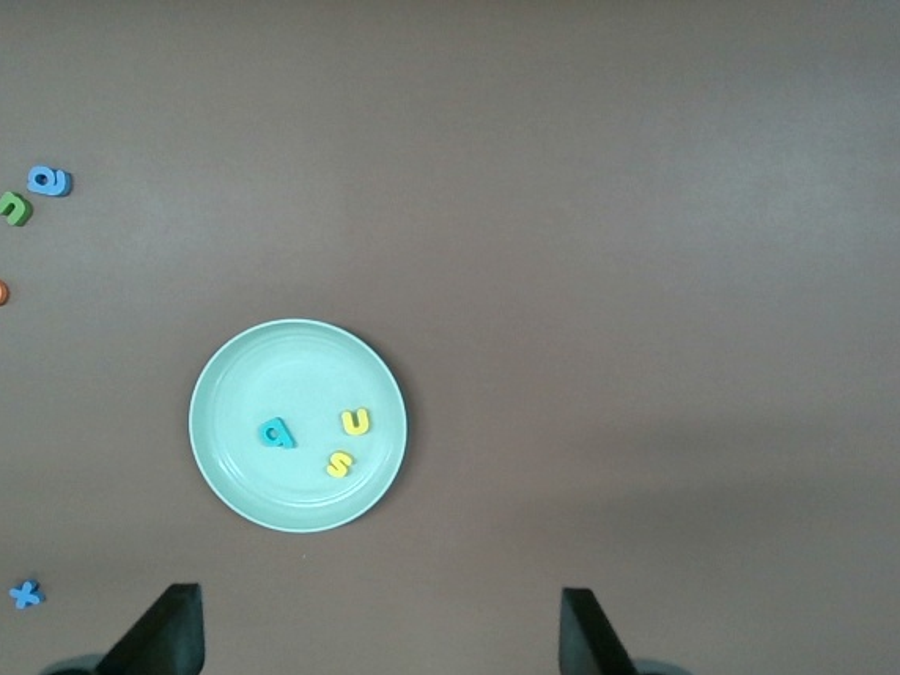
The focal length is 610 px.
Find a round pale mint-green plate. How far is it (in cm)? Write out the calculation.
Position in the image: (302, 373)
Opposite edges: (189, 425), (406, 425)
Apparent size = 406 − 189 = 217 px
Actual size ≈ 19.8 cm
Depth = focal length × actual size ÷ apparent size = 610 × 19.8 ÷ 217 = 55.7 cm
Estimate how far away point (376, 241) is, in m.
0.553
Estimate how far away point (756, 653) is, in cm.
60.5
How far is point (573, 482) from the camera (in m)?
0.583
